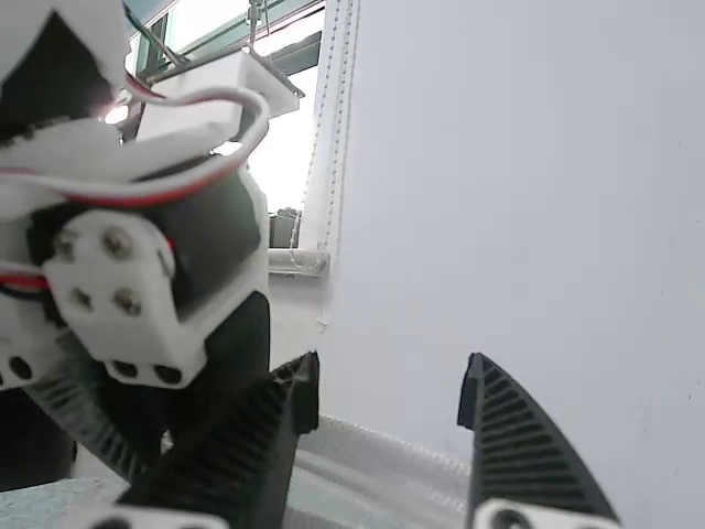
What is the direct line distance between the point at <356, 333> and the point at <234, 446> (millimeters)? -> I'd say 396 mm.
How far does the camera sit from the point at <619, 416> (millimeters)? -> I'd estimate 328 mm.
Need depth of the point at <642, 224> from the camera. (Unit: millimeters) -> Roughly 332 mm.
